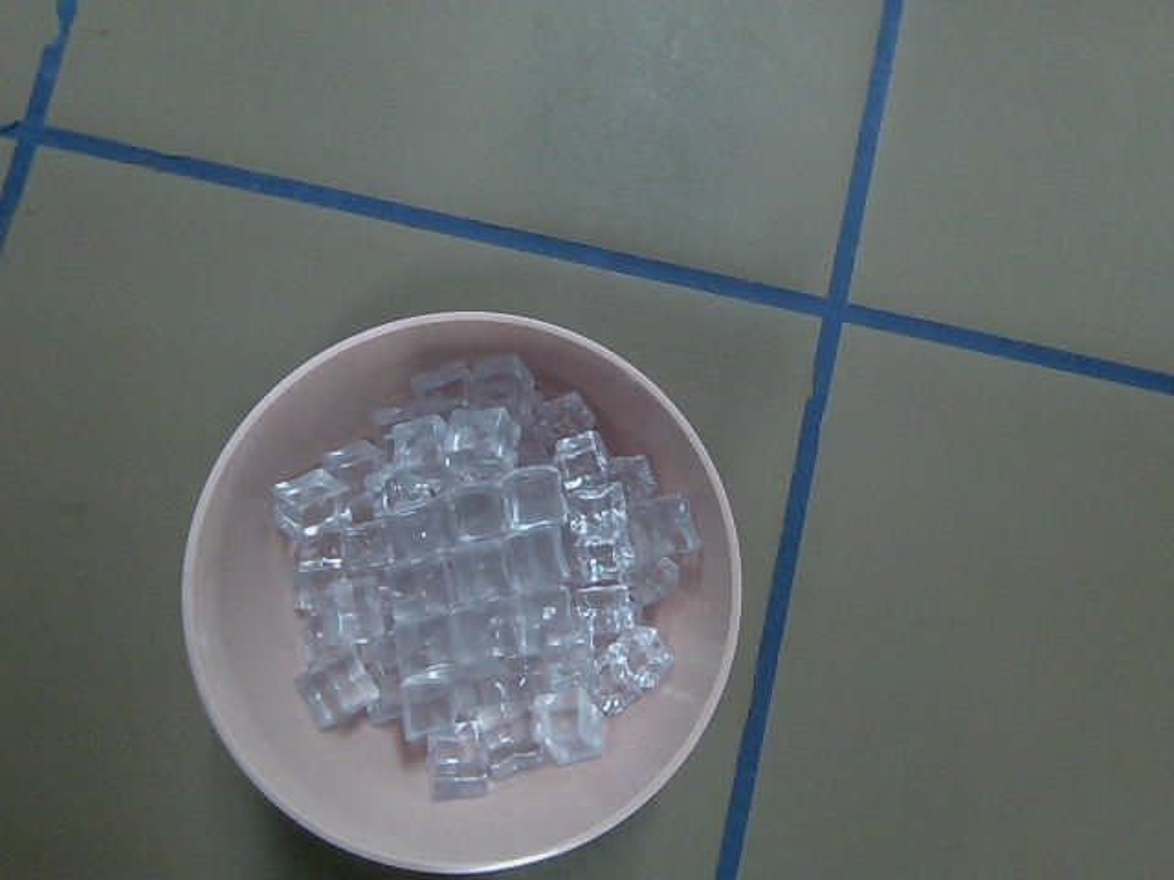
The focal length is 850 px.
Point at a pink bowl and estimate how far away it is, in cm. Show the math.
Position in the image: (349, 783)
Opposite edges: (184, 593), (738, 593)
Apparent size = 738 − 184 = 554 px
Real size ≈ 19.9 cm
Depth = focal length × real size / apparent size = 850 × 19.9 / 554 = 30.5 cm
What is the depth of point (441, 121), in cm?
42.0
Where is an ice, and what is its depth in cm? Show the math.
Position in the image: (336, 686)
Opposite edges: (306, 704), (365, 671)
Apparent size = √((365 − 306)² + (704 − 671)²) = 68 px
Real size ≈ 2.7 cm
Depth = focal length × real size / apparent size = 850 × 2.7 / 68 = 33.8 cm
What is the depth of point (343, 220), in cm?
41.4
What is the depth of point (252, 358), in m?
0.407
